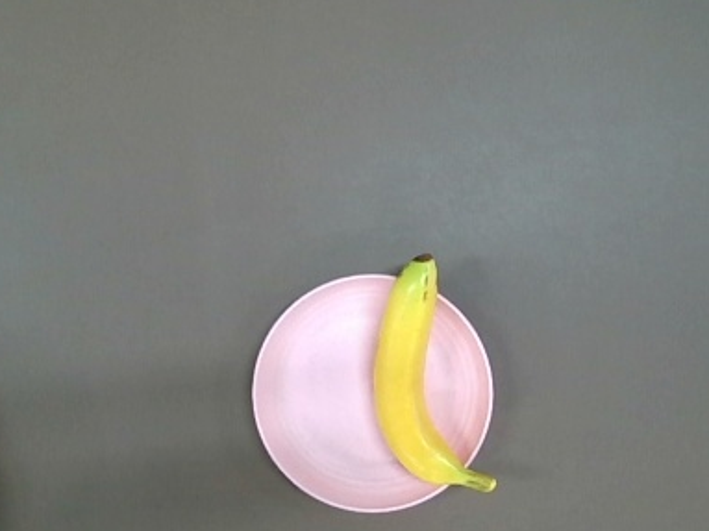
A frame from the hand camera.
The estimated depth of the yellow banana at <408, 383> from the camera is 22.7 inches.
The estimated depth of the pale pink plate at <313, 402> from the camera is 23.7 inches.
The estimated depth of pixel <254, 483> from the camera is 24.0 inches.
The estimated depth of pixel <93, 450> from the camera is 24.2 inches.
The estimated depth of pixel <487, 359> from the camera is 23.8 inches.
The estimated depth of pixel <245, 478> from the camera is 24.0 inches.
